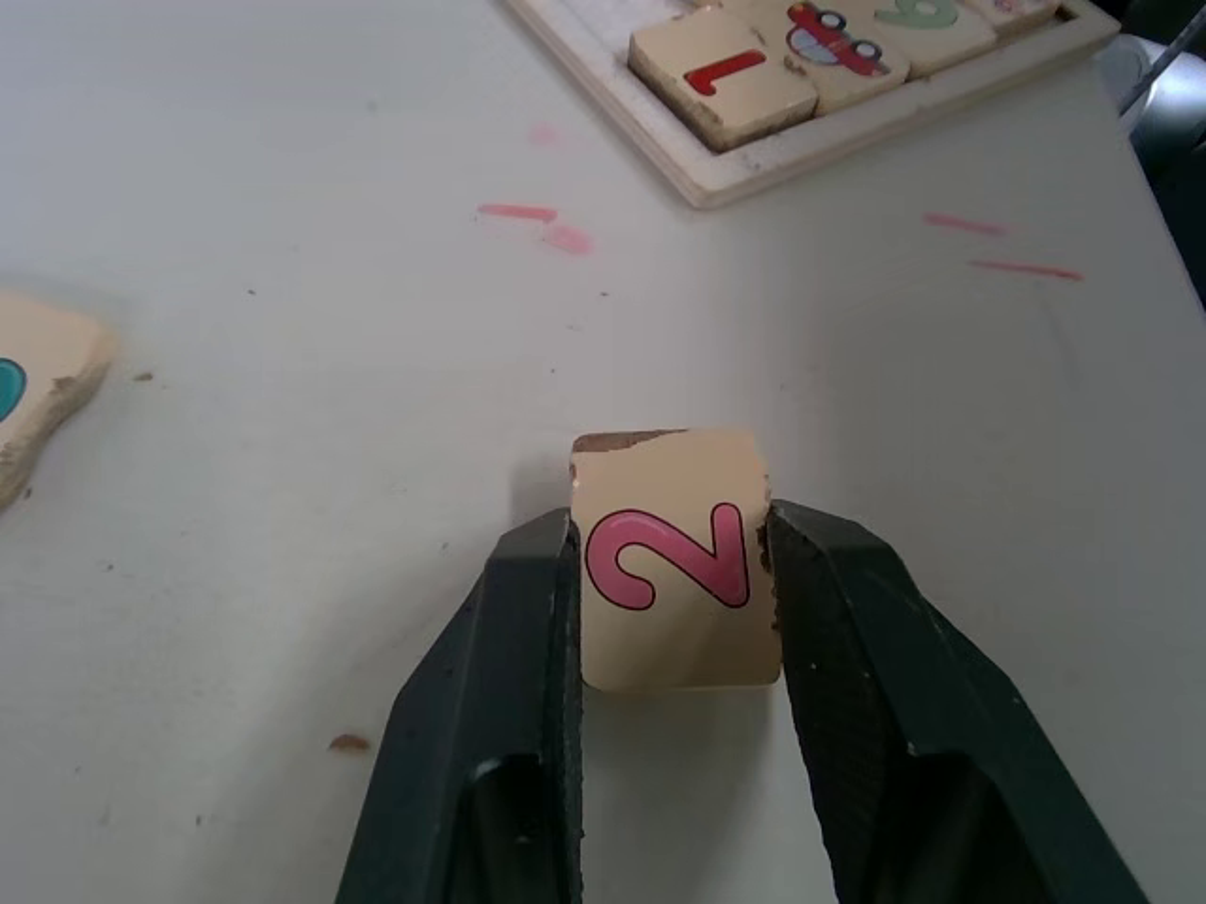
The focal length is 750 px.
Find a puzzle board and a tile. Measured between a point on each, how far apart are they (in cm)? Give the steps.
Puzzle board: pixel (588, 32), depth ≈ 16.4 cm
Tile: pixel (671, 507), depth ≈ 9.9 cm
Difference in the image plane ≈ 10.0 cm
Depth difference = 16.4 - 9.9 = 6.5 cm
Total distance = sqrt(difference in the image plane^2 + depth difference^2) = sqrt(10.0^2 + 6.5^2) = 11.9 cm
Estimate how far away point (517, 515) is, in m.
0.111
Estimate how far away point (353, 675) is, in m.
0.098
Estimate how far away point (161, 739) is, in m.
0.092
